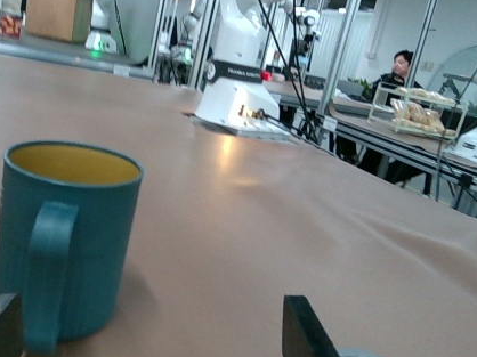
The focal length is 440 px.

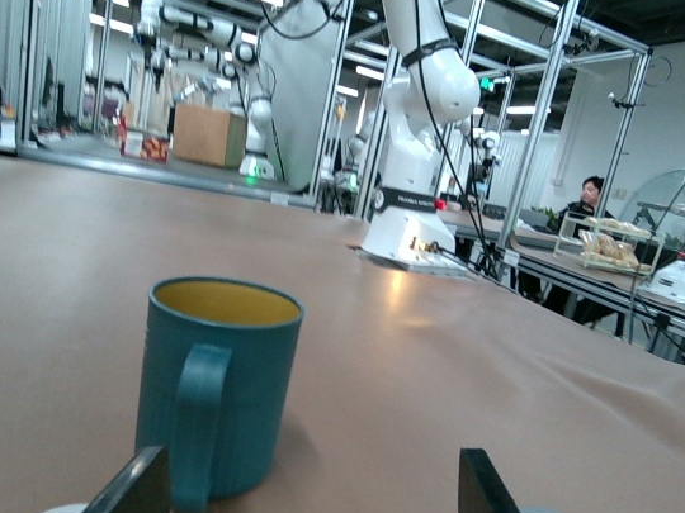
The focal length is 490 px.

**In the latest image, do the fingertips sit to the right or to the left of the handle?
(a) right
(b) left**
(a) right

